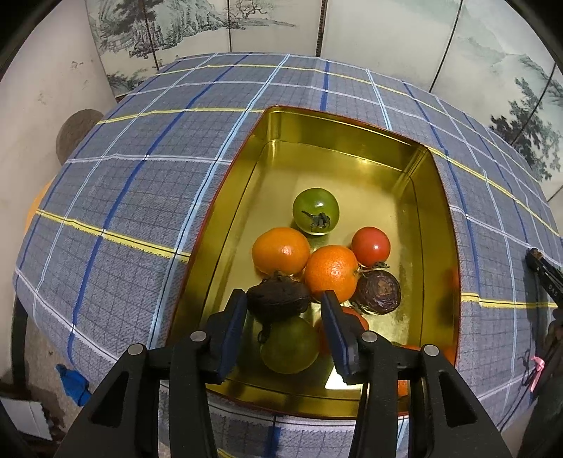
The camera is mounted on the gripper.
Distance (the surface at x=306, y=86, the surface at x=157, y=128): 25.5 centimetres
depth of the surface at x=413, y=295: 15.6 centimetres
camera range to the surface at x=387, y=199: 20.0 centimetres
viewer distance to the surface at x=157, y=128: 24.8 centimetres
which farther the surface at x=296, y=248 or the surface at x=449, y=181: the surface at x=449, y=181
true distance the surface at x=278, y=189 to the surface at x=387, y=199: 11.1 centimetres
